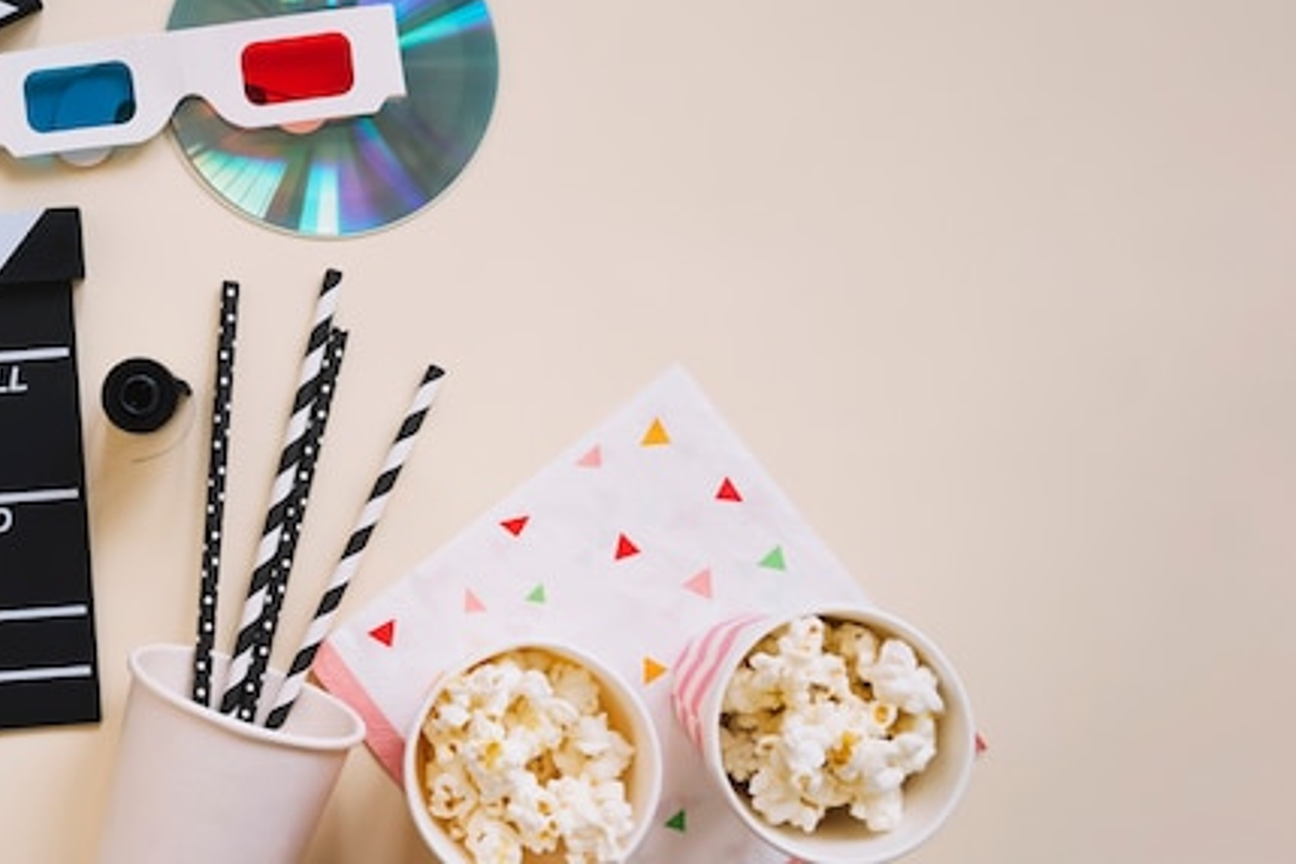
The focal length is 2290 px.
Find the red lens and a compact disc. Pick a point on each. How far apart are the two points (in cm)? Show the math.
Red lens: at (297, 67), depth ≈ 82.0 cm
Compact disc: at (345, 146), depth ≈ 82.0 cm
Gap across the image ≈ 3.3 cm
Depth gap = 82.0 - 82.0 = 0.0 cm
Distance = √(gap across the image² + depth gap²) = √(3.3² + 0.0²) = 3.3 cm
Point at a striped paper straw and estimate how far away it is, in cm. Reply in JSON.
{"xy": [279, 515], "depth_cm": 80.6}
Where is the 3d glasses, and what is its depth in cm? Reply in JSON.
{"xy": [191, 67], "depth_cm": 81.6}
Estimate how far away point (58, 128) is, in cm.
81.7
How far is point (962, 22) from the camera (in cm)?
83.4
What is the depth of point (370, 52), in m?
0.817
